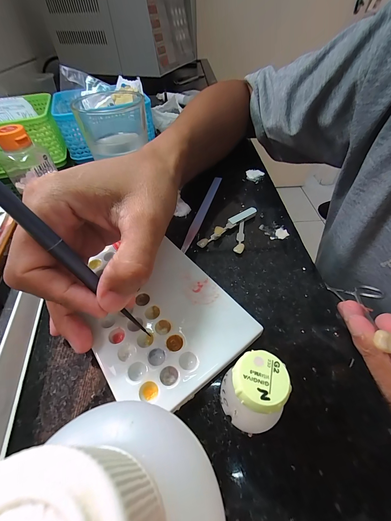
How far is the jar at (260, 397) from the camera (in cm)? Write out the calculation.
Opposite edges: (252, 349), (252, 434)
Real size ≈ 4.3 cm
Size in pixels = 434 - 349 = 85 px
Focal length ≈ 230 px
Depth = focal length * real size / size in pixels = 230 * 4.3 / 85 = 11.6 cm
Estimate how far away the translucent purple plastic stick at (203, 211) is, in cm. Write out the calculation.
Opposite edges: (220, 177), (182, 252)
Real size ≈ 9.1 cm
Size in pixels = sqrt((220 - 182)^2 + (252 - 177)^2) = 84 px
Depth = focal length * real size / size in pixels = 230 * 9.1 / 84 = 24.9 cm
